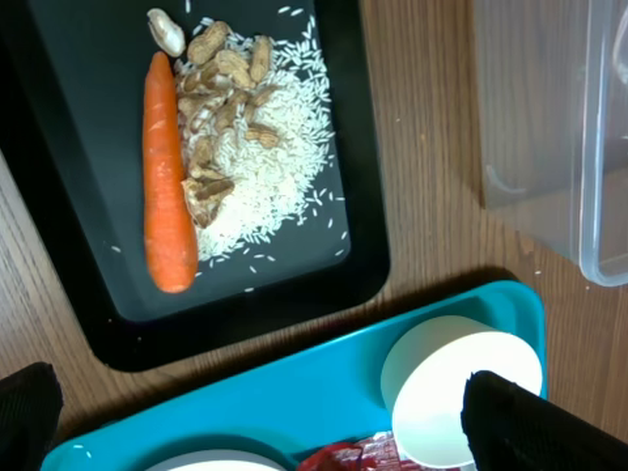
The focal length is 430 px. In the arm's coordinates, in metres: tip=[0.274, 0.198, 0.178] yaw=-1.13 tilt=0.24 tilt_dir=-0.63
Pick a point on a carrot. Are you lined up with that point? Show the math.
Carrot: pixel (170, 229)
Spot straight below the gripper: (201, 203)
Offset right in the picture ≈ -0.018 m
Offset up in the picture ≈ -0.014 m
Picture right, in the arm's axes = (cos(yaw), sin(yaw)) = (cos(-1.13), sin(-1.13)) = (0.427, -0.904)
Picture up, in the arm's axes = (-sin(yaw), cos(yaw)) = (0.904, 0.427)
Move = offset right · picture right + offset up · picture up = -0.018 · (0.427, -0.904) + (-0.014) · (0.904, 0.427) = (-0.020, 0.010) m
New position = tip + move = (0.274, 0.198) + (-0.020, 0.010) = (0.254, 0.208) m
Distance to move = √((-0.020)² + 0.010²) = 0.022 m
Lined up (within 0.02 m)? 0.022 ≥ 0.02, so no
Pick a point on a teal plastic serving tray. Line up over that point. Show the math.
Teal plastic serving tray: pixel (301, 404)
Spot straight below the gripper: (201, 203)
Offset right in the picture ≈ 0.076 m
Offset up in the picture ≈ -0.176 m
Picture right, in the arm's axes = (cos(yaw), sin(yaw)) = (cos(-1.13), sin(-1.13)) = (0.427, -0.904)
Picture up, in the arm's axes = (-sin(yaw), cos(yaw)) = (0.904, 0.427)
Move = offset right · picture right + offset up · picture up = 0.076 · (0.427, -0.904) + (-0.176) · (0.904, 0.427) = (-0.127, -0.144) m
New position = tip + move = (0.274, 0.198) + (-0.127, -0.144) = (0.147, 0.054) m
Distance to move = √((-0.127)² + (-0.144)²) = 0.192 m
Lined up before moving (within 0.02 m)? 0.192 ≥ 0.02, so no
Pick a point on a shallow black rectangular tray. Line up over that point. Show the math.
Shallow black rectangular tray: pixel (54, 54)
Spot straight below the gripper: (201, 203)
Offset right in the picture ≈ -0.073 m
Offset up in the picture ≈ 0.079 m
Picture right, in the arm's axes = (cos(yaw), sin(yaw)) = (cos(-1.13), sin(-1.13)) = (0.427, -0.904)
Picture up, in the arm's axes = (-sin(yaw), cos(yaw)) = (0.904, 0.427)
Move = offset right · picture right + offset up · picture up = -0.073 · (0.427, -0.904) + 0.079 · (0.904, 0.427) = (0.040, 0.100) m
New position = tip + move = (0.274, 0.198) + (0.040, 0.100) = (0.314, 0.298) m
Distance to move = √(0.040² + 0.100²) = 0.108 m
Lined up before moving (within 0.02 m)? 0.108 ≥ 0.02, so no
